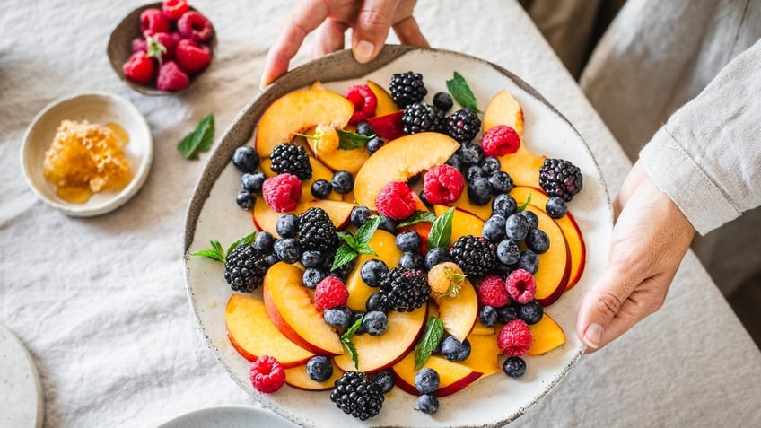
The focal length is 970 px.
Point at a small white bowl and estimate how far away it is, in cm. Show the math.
Position in the image: (91, 114)
Endpoints: (21, 166), (150, 131)
Size in pixels = √((150 - 21)² + (166 - 131)²) = 134 px
Physical size ≈ 9.7 cm
Depth = focal length × physical size / size in pixels = 970 × 9.7 / 134 = 70.2 cm
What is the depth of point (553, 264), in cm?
58.8
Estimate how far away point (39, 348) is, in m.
0.654
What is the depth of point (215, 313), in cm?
57.8
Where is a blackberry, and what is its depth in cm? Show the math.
Position in the image: (357, 396)
Endpoints: (336, 381), (380, 410)
Size in pixels = √((380 - 336)² + (410 - 381)²) = 53 px
Physical size ≈ 3.0 cm
Depth = focal length × physical size / size in pixels = 970 × 3.0 / 53 = 54.9 cm
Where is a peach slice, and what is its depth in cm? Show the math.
Position in the image: (401, 162)
Endpoints: (354, 188), (448, 136)
Size in pixels = √((448 - 354)² + (188 - 136)²) = 107 px
Physical size ≈ 6.8 cm
Depth = focal length × physical size / size in pixels = 970 × 6.8 / 107 = 61.6 cm
